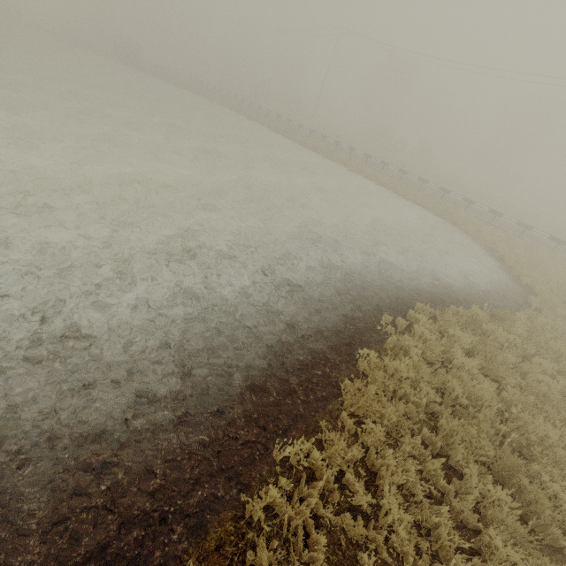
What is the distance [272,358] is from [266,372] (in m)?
0.38

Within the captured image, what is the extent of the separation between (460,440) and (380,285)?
17.4 ft

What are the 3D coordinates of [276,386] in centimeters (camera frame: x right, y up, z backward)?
(-12, -191, -519)

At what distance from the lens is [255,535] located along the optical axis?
3168 millimetres

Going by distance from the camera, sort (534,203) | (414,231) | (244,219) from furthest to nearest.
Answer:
(534,203) > (414,231) > (244,219)

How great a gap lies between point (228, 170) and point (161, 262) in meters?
10.4

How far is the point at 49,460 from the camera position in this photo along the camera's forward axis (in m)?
3.50

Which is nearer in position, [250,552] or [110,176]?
[250,552]

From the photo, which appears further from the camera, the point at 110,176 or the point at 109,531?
the point at 110,176

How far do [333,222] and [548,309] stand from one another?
30.3ft

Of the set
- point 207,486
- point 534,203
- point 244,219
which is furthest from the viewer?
point 534,203

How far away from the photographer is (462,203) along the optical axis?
923 inches

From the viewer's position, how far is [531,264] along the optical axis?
1454 cm

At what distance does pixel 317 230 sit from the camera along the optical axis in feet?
39.5

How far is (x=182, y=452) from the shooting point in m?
3.94

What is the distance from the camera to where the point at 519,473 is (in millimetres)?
4621

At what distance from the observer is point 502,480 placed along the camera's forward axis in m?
4.82

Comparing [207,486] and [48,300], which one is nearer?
[207,486]

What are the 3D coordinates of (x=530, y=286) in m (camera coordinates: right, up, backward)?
(11.49, -0.19, -13.16)
